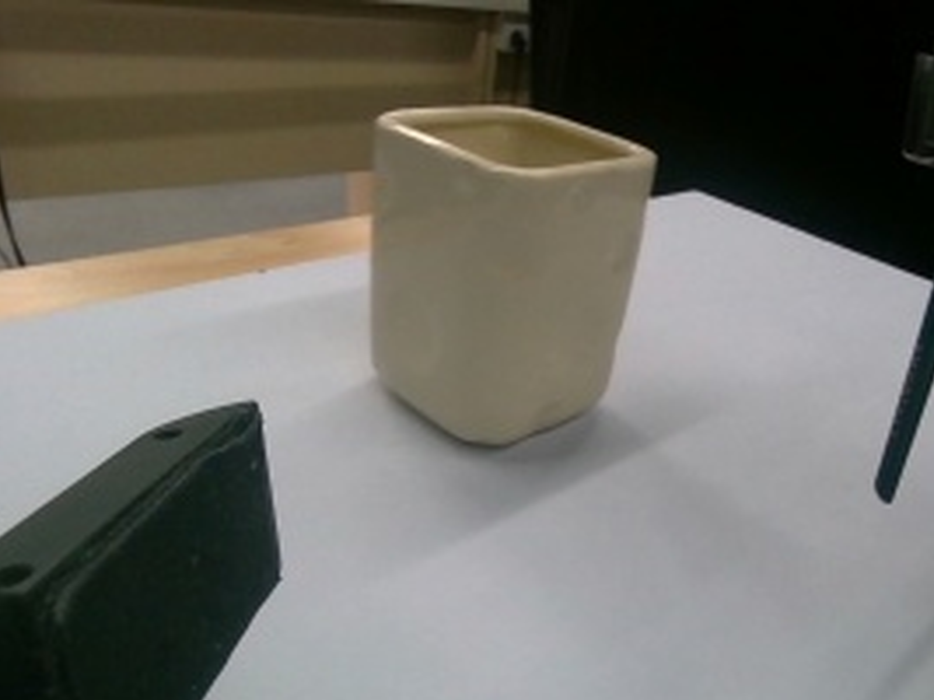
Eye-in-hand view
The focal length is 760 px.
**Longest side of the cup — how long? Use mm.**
136 millimeters

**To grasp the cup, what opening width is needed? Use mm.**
97 millimeters

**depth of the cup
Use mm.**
233 millimeters

